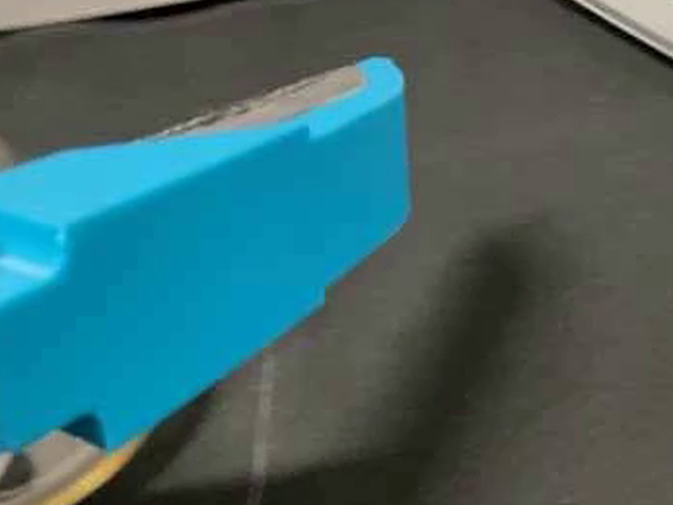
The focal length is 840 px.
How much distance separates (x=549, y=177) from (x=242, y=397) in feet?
0.331

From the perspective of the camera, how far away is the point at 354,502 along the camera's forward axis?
7.17 inches

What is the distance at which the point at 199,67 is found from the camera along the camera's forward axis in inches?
11.57

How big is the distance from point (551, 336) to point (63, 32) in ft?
0.716

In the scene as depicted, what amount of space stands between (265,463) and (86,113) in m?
0.146

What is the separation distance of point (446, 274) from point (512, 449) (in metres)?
0.051

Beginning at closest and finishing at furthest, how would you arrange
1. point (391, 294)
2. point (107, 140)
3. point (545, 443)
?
point (545, 443), point (391, 294), point (107, 140)

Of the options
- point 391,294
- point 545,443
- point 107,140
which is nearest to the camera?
point 545,443

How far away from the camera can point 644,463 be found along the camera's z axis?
173mm

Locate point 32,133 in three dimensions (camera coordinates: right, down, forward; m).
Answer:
(-0.096, -0.038, 0.284)

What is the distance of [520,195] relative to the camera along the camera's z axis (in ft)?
0.748

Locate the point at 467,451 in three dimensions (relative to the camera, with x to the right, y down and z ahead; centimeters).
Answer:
(2.9, 4.3, 18.3)

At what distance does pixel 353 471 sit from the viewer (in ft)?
0.613

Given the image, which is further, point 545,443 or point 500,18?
point 500,18

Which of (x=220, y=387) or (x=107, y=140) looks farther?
(x=107, y=140)

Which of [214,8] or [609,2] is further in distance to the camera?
[214,8]

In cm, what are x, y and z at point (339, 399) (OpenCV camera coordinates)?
(0.1, 3.4, 19.9)

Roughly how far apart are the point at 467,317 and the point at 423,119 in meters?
0.075

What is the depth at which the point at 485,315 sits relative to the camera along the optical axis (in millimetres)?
205

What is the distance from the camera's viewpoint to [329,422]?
196mm

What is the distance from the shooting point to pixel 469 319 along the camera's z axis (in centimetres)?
20.5

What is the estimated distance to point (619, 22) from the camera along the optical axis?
25.2cm

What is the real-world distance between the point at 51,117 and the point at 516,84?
15.0 cm
